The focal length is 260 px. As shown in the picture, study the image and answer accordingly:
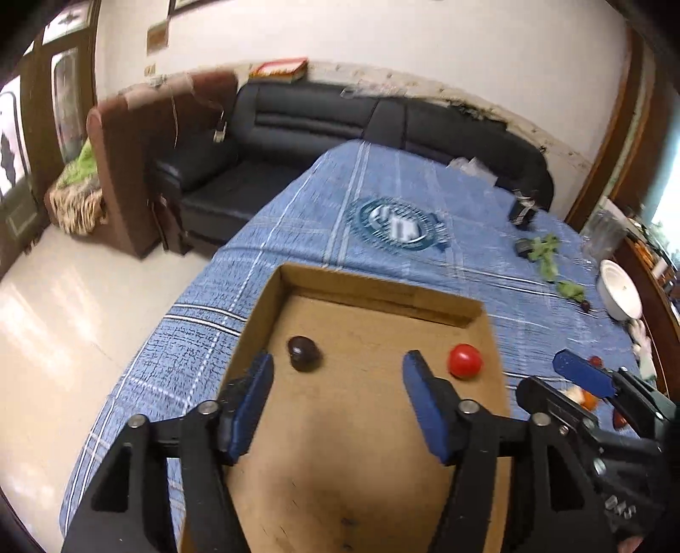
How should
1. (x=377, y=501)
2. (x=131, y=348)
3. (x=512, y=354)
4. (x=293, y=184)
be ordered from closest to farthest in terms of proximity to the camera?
(x=377, y=501) → (x=512, y=354) → (x=293, y=184) → (x=131, y=348)

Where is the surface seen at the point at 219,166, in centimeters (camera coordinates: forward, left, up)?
(110.5, 58.9, 59.3)

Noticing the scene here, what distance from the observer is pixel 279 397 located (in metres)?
0.179

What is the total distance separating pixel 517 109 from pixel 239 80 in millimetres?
1684

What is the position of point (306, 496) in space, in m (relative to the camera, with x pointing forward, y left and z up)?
(0.131, 0.021, -0.139)

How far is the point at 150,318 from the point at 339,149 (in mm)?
1121

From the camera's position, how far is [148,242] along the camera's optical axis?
118.7cm

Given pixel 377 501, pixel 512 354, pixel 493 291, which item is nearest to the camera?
pixel 377 501

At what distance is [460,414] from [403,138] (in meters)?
1.280

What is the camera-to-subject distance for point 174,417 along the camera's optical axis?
14.7cm

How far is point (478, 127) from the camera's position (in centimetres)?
97.9

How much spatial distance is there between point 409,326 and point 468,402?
169 mm

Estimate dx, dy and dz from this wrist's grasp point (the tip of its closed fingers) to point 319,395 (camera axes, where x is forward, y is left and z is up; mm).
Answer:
(54, 14, -48)

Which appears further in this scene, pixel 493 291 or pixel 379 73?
pixel 379 73

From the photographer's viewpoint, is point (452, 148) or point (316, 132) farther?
point (316, 132)

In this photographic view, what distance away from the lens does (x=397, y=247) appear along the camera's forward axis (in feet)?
1.067

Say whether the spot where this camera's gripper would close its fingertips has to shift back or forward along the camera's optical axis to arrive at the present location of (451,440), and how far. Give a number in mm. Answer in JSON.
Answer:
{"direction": "back", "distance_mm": 69}

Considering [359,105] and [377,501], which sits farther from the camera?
[359,105]

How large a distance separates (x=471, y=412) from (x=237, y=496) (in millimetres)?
158

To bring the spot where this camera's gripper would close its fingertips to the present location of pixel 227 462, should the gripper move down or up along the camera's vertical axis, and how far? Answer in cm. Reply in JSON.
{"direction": "down", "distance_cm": 2.0}

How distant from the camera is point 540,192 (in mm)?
986

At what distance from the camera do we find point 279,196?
0.364 meters

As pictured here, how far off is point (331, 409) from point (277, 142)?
1.323 metres

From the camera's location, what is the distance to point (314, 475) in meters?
0.143

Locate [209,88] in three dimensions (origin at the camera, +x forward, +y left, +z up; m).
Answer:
(1.016, 0.725, 1.108)

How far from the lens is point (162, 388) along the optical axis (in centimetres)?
15.8

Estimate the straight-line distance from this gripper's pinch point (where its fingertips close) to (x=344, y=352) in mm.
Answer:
86
